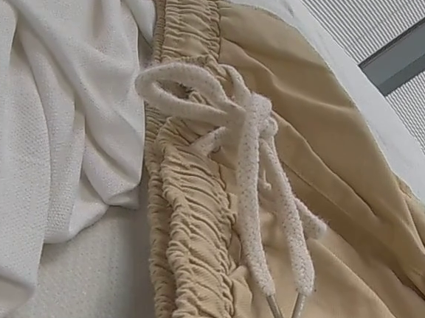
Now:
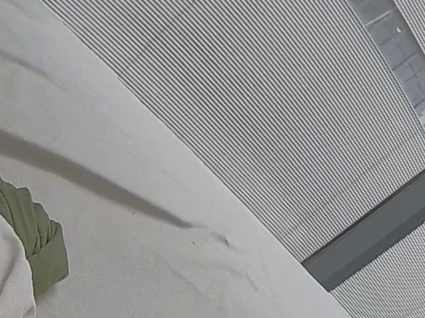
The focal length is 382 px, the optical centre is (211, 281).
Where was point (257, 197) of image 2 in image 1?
[301, 5]
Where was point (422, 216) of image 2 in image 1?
out of view
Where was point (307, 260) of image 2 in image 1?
[353, 75]
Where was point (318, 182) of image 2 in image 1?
out of view
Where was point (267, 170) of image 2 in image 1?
out of view
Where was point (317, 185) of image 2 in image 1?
out of view
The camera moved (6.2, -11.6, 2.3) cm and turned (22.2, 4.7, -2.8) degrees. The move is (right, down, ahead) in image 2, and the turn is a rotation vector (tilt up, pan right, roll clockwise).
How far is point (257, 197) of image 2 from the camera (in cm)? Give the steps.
In image 1: (301, 5)
Lens distortion: too large to triangulate
Depth ≈ 128.5 cm
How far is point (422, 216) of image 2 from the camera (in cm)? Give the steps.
In image 1: out of view, so can't triangulate
Depth ≈ 127.7 cm
